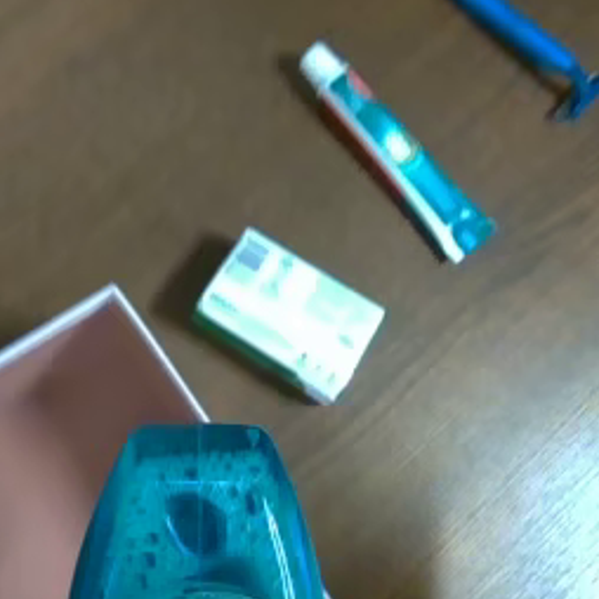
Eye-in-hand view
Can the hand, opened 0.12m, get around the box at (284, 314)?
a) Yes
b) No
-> a
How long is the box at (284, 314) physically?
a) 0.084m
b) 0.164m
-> a
